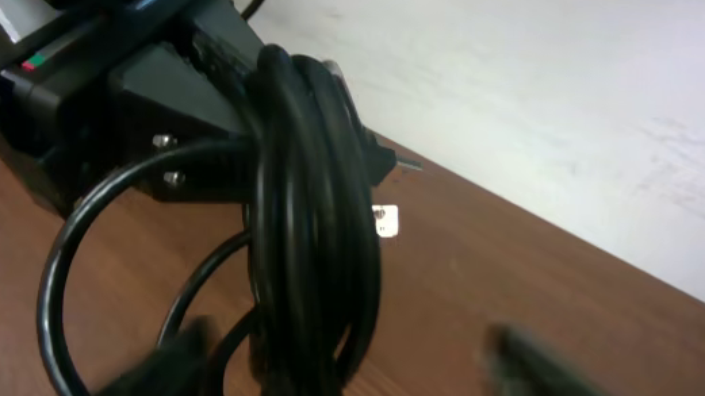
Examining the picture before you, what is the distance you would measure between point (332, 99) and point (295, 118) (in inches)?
0.41

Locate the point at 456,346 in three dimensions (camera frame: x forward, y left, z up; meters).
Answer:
(0.470, -0.111, -0.158)

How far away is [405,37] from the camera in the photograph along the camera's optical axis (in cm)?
69.0

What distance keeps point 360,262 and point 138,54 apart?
101 millimetres

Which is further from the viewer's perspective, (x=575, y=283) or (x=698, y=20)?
(x=575, y=283)

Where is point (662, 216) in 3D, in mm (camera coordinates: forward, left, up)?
(576, -411, -25)

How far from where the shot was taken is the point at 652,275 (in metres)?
0.615

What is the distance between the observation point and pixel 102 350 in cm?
40.0

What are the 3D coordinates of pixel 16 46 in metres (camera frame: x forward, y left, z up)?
(0.128, 0.099, 0.045)

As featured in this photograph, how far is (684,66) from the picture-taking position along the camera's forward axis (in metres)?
0.497

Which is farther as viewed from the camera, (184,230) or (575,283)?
(575,283)

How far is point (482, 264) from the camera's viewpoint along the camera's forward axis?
0.579 m

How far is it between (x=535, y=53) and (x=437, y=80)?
153mm

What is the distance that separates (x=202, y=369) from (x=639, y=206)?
64.9 cm

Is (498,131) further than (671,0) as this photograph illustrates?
Yes

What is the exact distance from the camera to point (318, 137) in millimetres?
94

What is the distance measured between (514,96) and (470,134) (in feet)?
0.309

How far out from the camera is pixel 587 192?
0.622m

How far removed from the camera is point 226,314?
45.3 centimetres

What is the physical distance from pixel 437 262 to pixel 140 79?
48.3 cm

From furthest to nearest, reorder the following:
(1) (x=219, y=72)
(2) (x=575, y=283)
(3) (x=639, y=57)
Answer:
(2) (x=575, y=283)
(3) (x=639, y=57)
(1) (x=219, y=72)

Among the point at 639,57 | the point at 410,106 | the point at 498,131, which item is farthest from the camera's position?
the point at 410,106

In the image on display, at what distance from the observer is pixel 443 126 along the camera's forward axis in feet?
2.352
